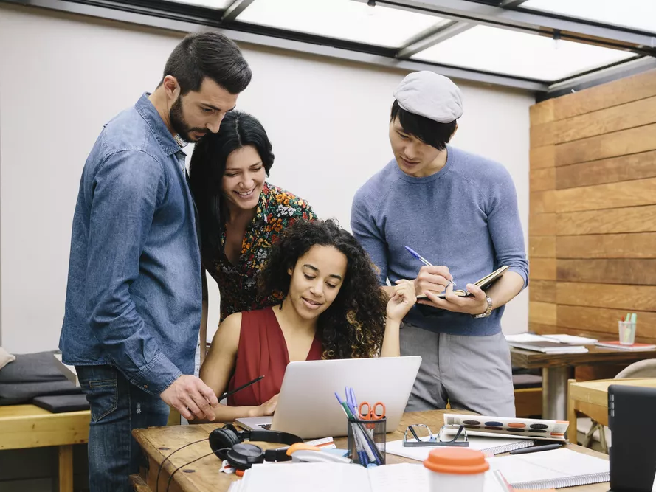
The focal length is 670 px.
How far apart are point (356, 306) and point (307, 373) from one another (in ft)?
2.40

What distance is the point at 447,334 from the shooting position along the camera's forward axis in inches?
77.2

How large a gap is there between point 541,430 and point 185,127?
110 cm

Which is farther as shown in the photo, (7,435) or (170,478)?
(7,435)

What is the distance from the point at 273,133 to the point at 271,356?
7.27 ft

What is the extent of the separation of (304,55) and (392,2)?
0.99 meters

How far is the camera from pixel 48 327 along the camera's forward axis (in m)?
3.34

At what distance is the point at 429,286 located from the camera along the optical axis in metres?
1.87

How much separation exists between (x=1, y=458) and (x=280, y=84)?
240 centimetres

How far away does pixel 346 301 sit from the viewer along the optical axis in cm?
208

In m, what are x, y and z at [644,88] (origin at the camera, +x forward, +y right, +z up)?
(3.70, 1.75, 0.87)

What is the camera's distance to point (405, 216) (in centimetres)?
202

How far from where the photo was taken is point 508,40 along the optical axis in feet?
12.0

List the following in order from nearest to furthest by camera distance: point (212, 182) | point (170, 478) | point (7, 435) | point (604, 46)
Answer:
point (170, 478)
point (212, 182)
point (7, 435)
point (604, 46)

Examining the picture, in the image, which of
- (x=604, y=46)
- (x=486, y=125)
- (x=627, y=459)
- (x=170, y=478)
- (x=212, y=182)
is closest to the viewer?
(x=627, y=459)

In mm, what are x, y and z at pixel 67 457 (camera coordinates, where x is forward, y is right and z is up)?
(2750, -1058, -861)

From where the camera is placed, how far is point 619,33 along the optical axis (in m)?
3.45

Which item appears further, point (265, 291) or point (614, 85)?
point (614, 85)

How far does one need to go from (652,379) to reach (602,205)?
5.69 feet

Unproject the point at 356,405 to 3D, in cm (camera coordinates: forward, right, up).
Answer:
(136, 6, -32)

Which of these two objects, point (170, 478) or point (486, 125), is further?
point (486, 125)

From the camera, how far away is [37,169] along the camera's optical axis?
3.31 metres

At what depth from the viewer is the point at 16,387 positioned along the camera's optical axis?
288 centimetres
